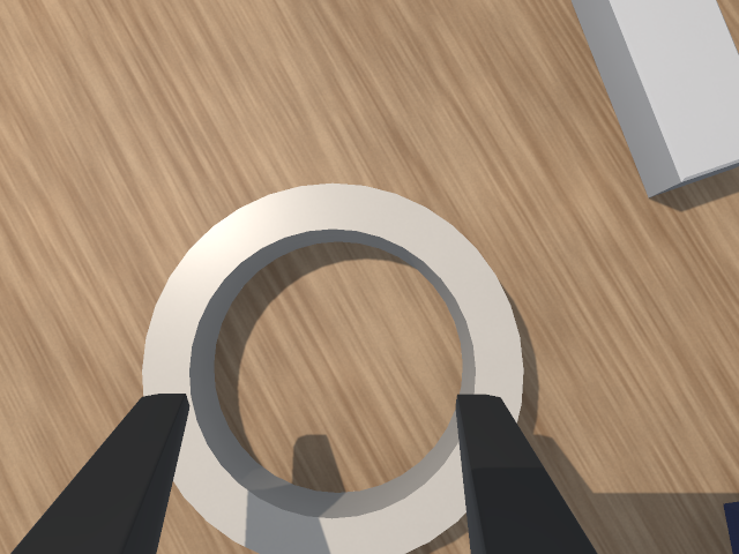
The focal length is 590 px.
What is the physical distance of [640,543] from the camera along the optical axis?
0.577ft

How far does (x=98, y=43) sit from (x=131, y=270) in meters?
0.075

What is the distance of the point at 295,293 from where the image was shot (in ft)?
0.602

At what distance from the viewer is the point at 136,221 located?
0.186 metres

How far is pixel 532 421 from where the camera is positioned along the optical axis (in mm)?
179

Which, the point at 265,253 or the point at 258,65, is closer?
the point at 265,253

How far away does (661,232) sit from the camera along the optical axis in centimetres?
18.4

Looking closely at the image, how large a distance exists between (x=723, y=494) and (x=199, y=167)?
7.39 inches

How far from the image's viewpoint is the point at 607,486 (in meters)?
0.177

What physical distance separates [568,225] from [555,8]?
2.76 inches

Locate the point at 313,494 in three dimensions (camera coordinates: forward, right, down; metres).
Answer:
(0.174, -0.016, 0.064)

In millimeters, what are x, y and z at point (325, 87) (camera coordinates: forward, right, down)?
(189, -14, -60)

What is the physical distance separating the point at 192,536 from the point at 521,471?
4.70 inches

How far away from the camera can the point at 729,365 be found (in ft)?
0.591

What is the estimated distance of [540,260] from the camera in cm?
18.3

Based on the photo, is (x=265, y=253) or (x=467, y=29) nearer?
(x=265, y=253)
